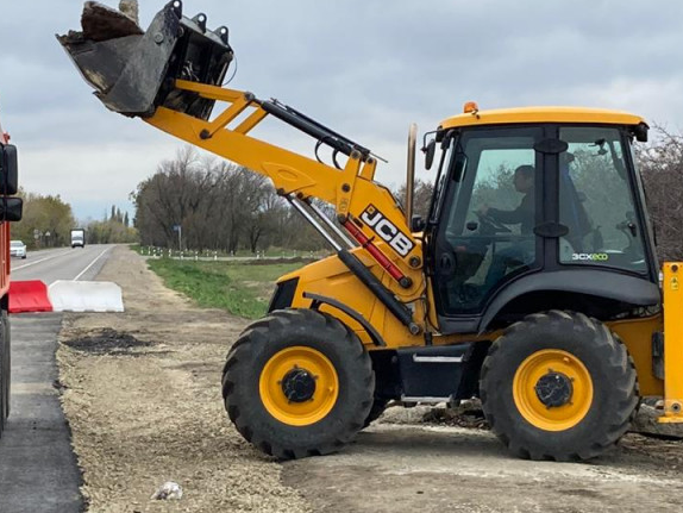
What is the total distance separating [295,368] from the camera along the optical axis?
31.7ft

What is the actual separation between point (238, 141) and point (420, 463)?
3027mm

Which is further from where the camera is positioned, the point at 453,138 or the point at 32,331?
the point at 32,331

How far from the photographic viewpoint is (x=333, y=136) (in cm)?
1016

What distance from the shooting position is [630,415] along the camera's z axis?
369 inches

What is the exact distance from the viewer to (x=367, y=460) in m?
9.45

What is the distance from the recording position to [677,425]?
11971 mm

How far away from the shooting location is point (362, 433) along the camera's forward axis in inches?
432

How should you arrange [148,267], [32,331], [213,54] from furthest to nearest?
1. [148,267]
2. [32,331]
3. [213,54]

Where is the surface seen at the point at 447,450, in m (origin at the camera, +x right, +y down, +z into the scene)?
(0.86, 1.56, 10.02)

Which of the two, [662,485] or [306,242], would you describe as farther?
[306,242]

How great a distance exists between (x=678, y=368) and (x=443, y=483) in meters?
2.26

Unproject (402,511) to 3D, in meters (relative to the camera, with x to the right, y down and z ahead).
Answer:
(0.37, 1.55, 7.54)

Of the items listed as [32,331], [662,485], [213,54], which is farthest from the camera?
[32,331]

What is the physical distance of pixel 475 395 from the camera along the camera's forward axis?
396 inches

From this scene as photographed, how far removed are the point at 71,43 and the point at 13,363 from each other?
8.63 metres

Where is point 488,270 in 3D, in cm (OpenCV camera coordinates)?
(114, 11, 973)

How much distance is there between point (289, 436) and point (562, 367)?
215cm

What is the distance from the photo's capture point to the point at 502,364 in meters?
9.44

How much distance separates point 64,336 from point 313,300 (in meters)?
13.2

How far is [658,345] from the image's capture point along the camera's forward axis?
32.1 feet

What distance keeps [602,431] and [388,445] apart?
182cm

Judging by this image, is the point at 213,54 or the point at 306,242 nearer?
the point at 213,54
